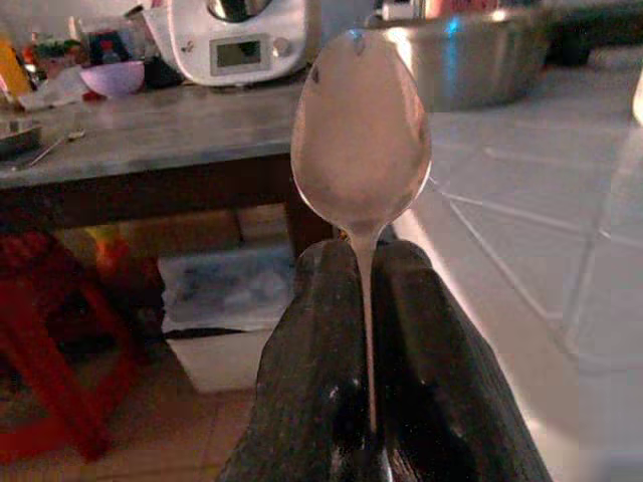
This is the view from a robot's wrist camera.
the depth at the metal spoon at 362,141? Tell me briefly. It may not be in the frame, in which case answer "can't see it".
11.3cm, roughly.
